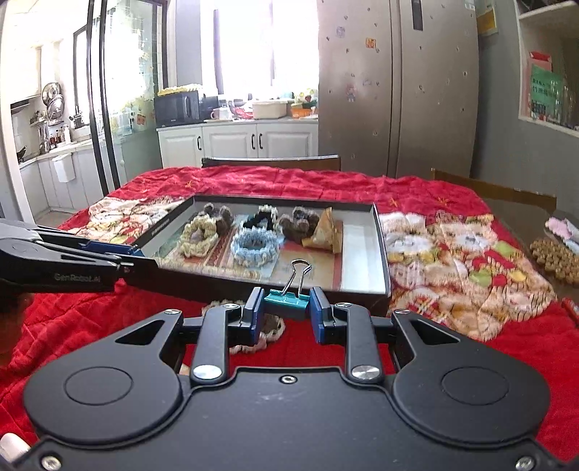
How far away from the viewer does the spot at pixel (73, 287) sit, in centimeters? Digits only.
11.7

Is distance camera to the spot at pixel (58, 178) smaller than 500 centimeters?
yes

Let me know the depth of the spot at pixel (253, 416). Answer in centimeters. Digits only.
4.3

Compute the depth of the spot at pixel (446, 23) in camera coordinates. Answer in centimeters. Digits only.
93.1

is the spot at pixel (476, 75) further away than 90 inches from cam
no

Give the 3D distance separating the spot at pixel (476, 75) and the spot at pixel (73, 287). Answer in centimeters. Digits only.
170.4

